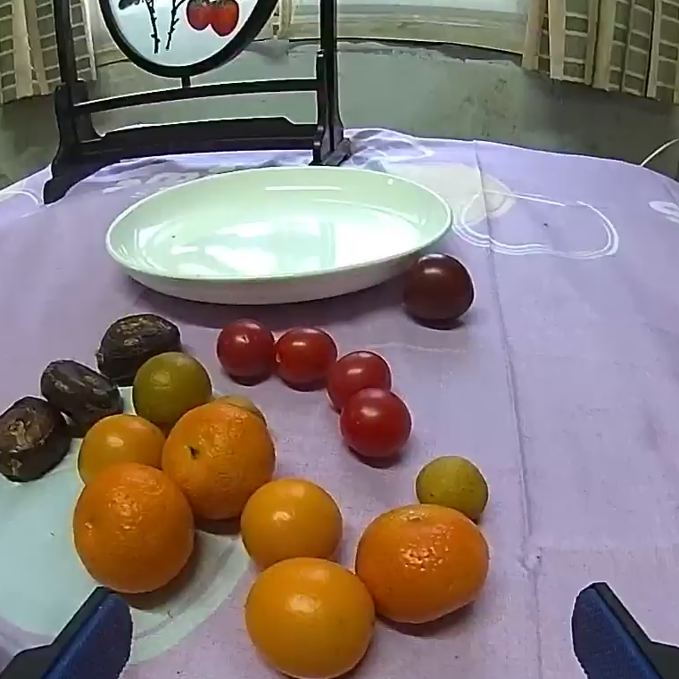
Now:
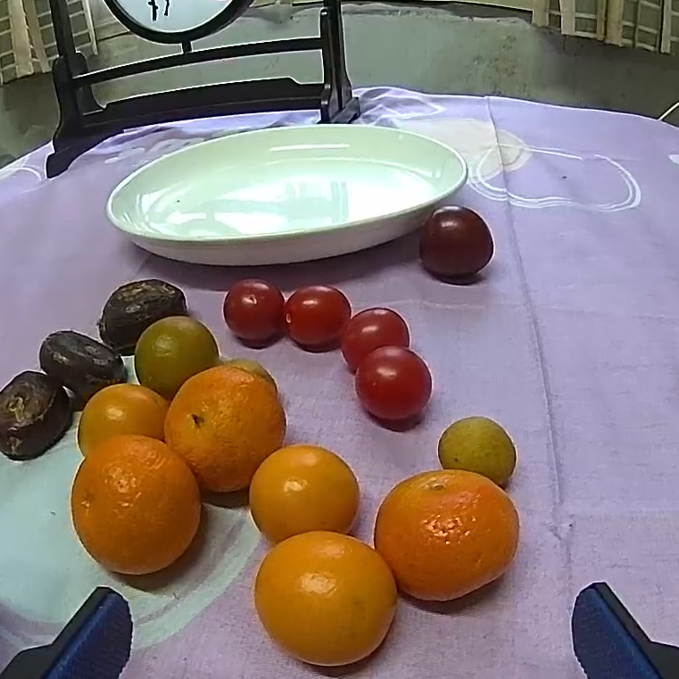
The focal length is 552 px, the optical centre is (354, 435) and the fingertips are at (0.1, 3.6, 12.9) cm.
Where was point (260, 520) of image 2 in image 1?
[250, 546]
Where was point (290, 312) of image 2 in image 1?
[280, 352]
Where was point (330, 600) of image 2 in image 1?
[316, 618]
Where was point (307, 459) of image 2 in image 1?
[295, 491]
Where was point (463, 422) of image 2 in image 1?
[440, 460]
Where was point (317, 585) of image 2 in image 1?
[304, 605]
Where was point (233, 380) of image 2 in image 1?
[228, 415]
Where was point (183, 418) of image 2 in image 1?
[180, 449]
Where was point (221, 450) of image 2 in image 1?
[216, 480]
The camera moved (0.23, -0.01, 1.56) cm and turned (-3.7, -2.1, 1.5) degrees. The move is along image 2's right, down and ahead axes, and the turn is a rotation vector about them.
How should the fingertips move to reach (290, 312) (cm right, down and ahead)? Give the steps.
Same point in image 1: (280, 352)
Lens distortion: small
Corrected for the turn = (280, 352) rotated by (3.7, 2.1, -1.5) degrees = (297, 317)
Parallax in x = 297 − 290 = 7 px, too small to triangulate
Depth by eye ≈ 25.0 cm
Right of the camera ≈ -3.0 cm
Down from the camera ≈ -5.7 cm
From the fingertips = (right, down, depth) − fingertips = (-3.0, -5.7, 25.0) − (0.1, 3.6, 12.9) = (-3.1, -9.3, 12.1) cm
If I closed now, would that point be between the fingertips? no
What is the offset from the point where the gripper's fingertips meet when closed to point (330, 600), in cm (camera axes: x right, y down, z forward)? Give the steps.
Same point in image 1: (316, 618)
Lens distortion: too large to triangulate
Depth by eye ≈ 13.6 cm
Right of the camera = (x − centre x) × depth / focal length = (330 − 354) × 13.6 / 552 = -0.6 cm
Down from the camera = (y − centre y) × depth / focal length = (600 − 435) × 13.6 / 552 = 4.1 cm
From the fingertips = (right, down, depth) − fingertips = (-0.6, 4.1, 13.6) − (0.1, 3.6, 12.9) = (-0.7, 0.5, 0.7) cm
If I closed now, would that point be between the fingertips? maybe
